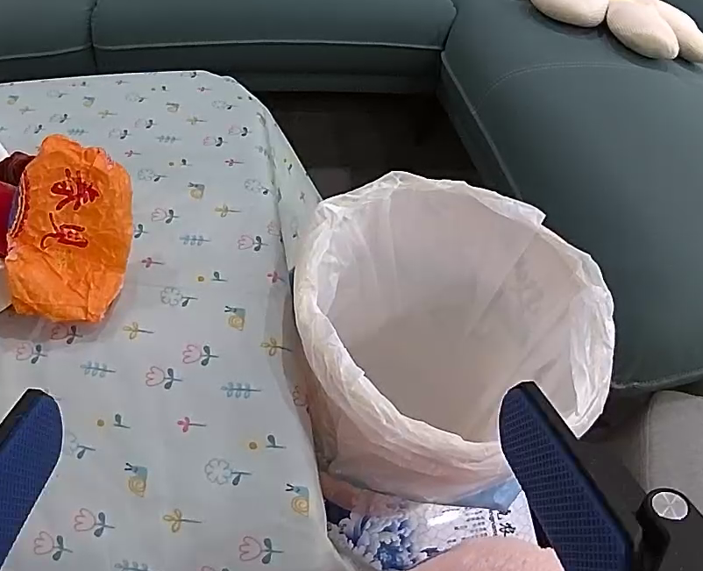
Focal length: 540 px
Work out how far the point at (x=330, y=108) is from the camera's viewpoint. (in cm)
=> approx. 131.2 cm
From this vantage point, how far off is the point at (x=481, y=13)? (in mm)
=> approx. 941 mm
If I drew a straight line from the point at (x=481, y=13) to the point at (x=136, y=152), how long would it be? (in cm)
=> approx. 77.0 cm
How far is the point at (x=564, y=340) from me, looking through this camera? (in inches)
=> approx. 16.5 in
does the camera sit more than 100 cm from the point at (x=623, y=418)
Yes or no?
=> no
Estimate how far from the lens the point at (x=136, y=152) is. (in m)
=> approx. 0.469 m
